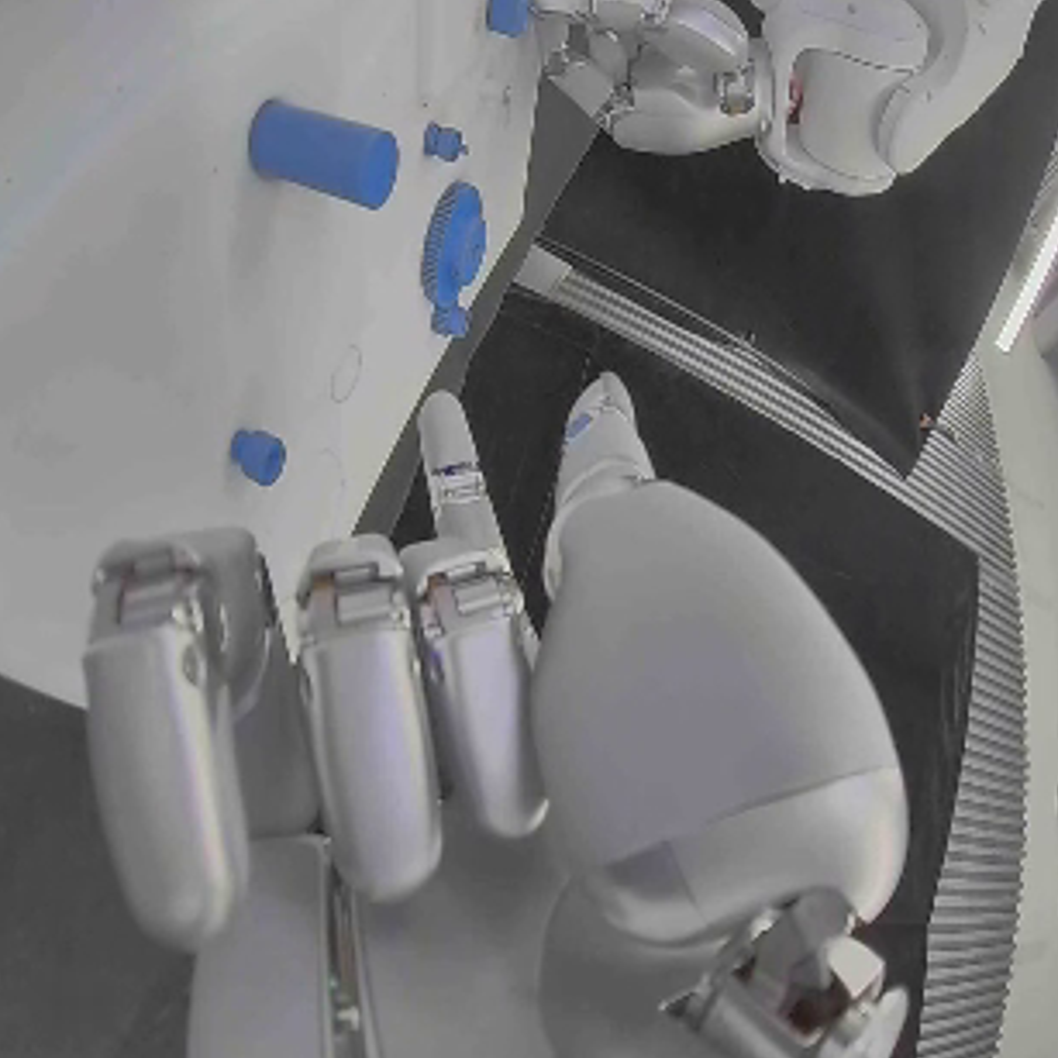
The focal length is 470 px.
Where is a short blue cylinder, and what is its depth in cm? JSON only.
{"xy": [294, 143], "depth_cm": 9.0}
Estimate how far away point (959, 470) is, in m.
1.297
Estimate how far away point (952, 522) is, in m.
1.187
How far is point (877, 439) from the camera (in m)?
1.153
